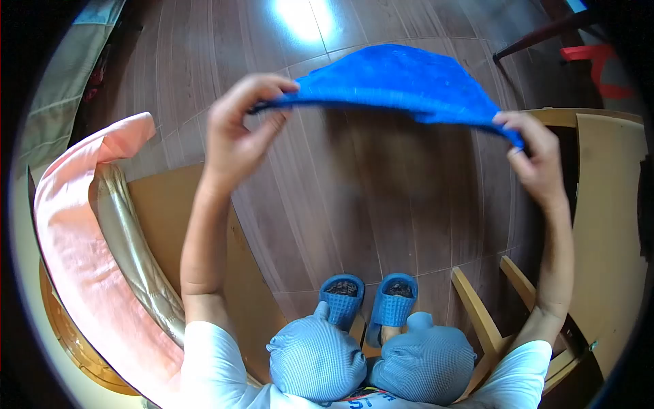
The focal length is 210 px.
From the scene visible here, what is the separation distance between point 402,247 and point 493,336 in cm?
31.5

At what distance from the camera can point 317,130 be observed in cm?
44.6

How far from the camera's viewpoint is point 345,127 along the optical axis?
444 mm

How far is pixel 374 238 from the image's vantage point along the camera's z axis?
1.649 feet

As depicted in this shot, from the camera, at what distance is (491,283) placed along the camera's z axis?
0.482 meters

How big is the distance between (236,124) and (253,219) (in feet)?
1.369

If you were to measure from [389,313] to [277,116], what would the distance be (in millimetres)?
514

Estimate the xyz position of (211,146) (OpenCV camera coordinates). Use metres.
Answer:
(-0.112, -0.056, 0.162)

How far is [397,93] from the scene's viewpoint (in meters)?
0.202

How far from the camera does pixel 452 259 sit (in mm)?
488

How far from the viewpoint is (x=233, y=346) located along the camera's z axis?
20.1cm

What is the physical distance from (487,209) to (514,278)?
0.694 feet

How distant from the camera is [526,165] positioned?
0.161 m

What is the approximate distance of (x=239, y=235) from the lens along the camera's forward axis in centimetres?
52.3

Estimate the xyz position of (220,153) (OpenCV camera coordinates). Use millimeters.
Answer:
(-103, -49, 165)

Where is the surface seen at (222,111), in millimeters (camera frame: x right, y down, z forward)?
(-96, -83, 147)

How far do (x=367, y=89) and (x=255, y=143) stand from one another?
0.133m

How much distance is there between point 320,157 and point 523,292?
2.035 feet
